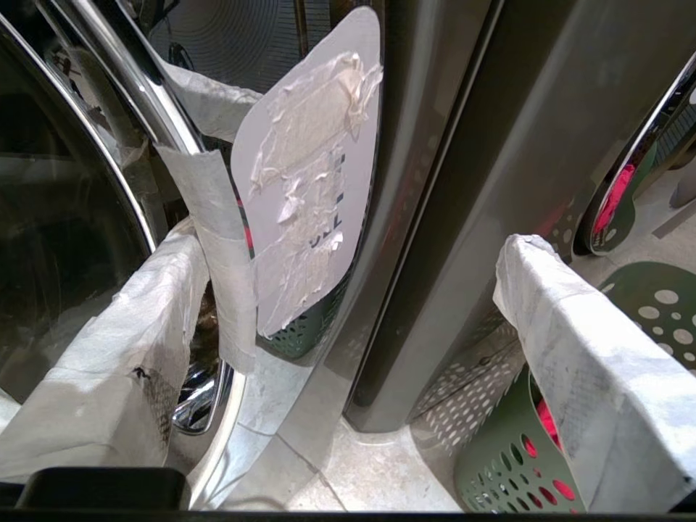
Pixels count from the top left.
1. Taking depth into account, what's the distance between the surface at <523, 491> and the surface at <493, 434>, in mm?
Around 53 mm
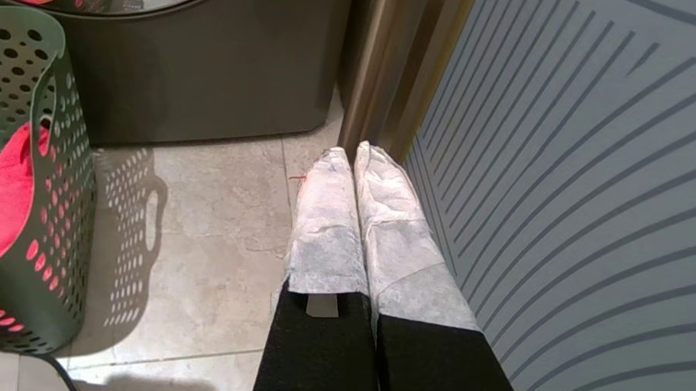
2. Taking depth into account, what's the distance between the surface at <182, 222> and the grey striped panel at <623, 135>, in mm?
Around 701 mm
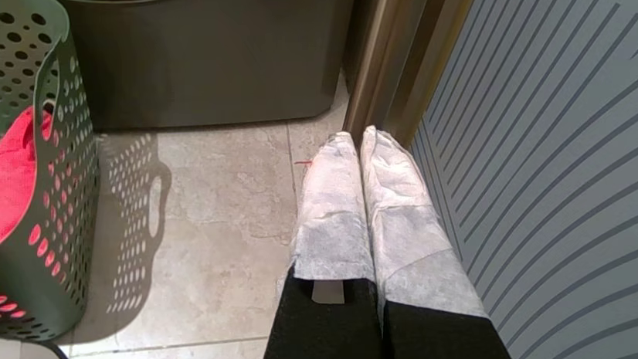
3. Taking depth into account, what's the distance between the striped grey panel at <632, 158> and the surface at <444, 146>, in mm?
Around 161 mm
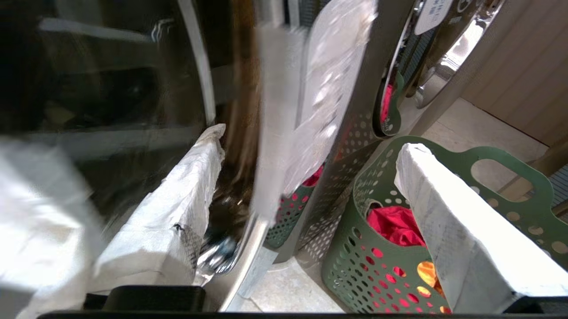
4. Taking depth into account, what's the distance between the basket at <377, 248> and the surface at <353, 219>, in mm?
Around 50 mm
